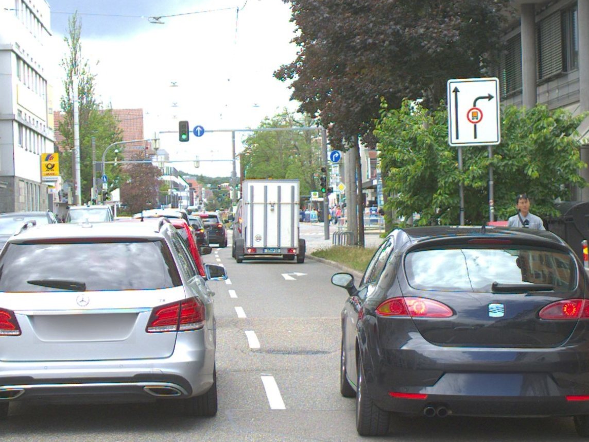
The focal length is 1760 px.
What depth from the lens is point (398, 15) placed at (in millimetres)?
38388

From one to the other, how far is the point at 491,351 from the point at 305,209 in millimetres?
40999

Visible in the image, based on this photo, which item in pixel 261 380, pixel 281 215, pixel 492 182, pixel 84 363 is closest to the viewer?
pixel 84 363

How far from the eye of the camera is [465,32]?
3732 centimetres

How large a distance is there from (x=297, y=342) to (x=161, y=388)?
8.56 meters

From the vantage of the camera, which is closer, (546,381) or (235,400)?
(546,381)

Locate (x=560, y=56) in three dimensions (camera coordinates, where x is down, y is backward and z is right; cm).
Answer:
(-456, -4962, 742)

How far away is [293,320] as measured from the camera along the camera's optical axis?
81.7 feet

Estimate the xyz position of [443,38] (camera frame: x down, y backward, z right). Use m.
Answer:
(-3.87, -37.88, 3.17)

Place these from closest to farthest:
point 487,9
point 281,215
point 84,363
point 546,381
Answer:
point 546,381 < point 84,363 < point 487,9 < point 281,215

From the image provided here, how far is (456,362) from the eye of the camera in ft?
36.8

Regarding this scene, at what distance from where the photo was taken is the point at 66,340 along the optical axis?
1208cm

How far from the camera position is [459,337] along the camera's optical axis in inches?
439

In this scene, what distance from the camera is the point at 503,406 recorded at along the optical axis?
11060 mm

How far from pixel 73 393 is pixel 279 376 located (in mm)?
4658

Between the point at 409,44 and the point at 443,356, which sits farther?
the point at 409,44

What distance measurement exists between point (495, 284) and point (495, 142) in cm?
1991

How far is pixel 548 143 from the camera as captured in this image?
33131 mm

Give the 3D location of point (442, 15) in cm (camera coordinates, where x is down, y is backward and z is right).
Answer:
(-452, -3933, 328)

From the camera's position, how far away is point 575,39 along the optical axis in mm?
47653

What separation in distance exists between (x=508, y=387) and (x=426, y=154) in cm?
2180

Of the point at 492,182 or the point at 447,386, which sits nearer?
the point at 447,386

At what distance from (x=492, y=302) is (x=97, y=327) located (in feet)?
9.08
